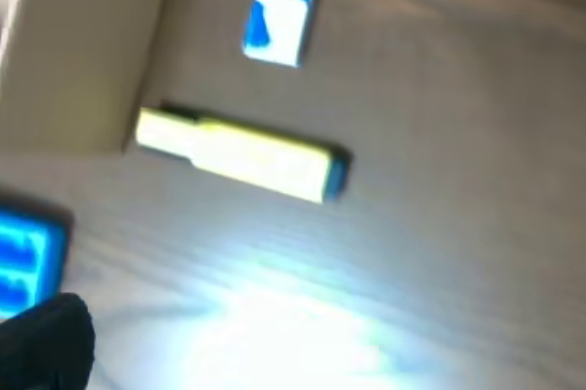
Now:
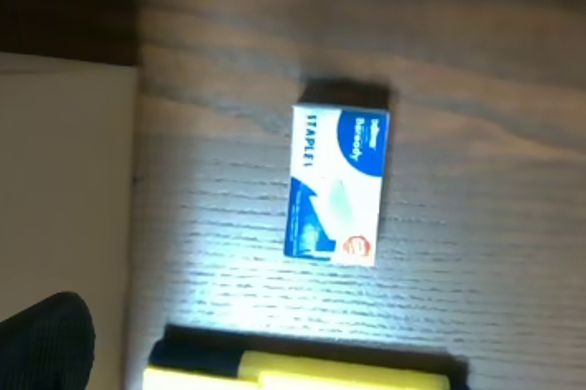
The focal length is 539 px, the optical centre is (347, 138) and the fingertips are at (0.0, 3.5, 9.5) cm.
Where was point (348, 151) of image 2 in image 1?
out of view
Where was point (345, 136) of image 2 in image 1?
out of view
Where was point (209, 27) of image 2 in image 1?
out of view
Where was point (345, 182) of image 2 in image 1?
[285, 5]
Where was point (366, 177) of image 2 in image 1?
[299, 1]
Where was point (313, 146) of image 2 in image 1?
out of view
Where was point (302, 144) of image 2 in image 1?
out of view
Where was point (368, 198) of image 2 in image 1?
[297, 16]
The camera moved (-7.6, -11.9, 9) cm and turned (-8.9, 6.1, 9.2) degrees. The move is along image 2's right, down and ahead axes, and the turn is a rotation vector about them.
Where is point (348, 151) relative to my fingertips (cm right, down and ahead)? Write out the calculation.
Match in image 1: out of view, so can't triangulate
Depth by eye ~ 17.3 cm
Right of the camera = (x - centre x) * depth / focal length = (348 - 347) * 17.3 / 539 = 0.0 cm
Down from the camera = (y - centre y) * depth / focal length = (151 - 138) * 17.3 / 539 = 0.4 cm
Offset = (right, down, depth) - fingertips = (0.0, 0.4, 17.3) - (0.0, 3.5, 9.5) = (0.0, -3.1, 7.8) cm
Between the fingers? no
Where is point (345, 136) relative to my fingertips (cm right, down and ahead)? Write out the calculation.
Match in image 1: out of view, so can't triangulate
Depth by eye ~ 17.2 cm
Right of the camera = (x - centre x) * depth / focal length = (345 - 347) * 17.2 / 539 = -0.1 cm
Down from the camera = (y - centre y) * depth / focal length = (136 - 138) * 17.2 / 539 = -0.1 cm
Offset = (right, down, depth) - fingertips = (-0.1, -0.1, 17.2) - (0.0, 3.5, 9.5) = (-0.1, -3.6, 7.7) cm
Between the fingers? no
